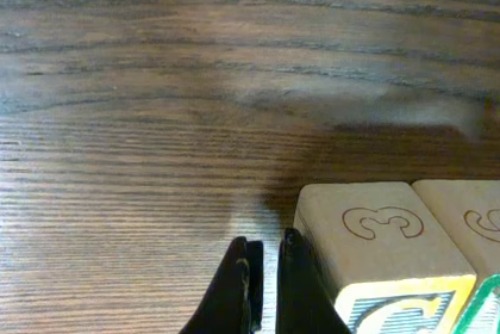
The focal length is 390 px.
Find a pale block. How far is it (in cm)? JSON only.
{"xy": [397, 272], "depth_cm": 7.6}
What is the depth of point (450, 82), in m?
0.090
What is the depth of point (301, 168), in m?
0.096
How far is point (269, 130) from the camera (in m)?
0.089
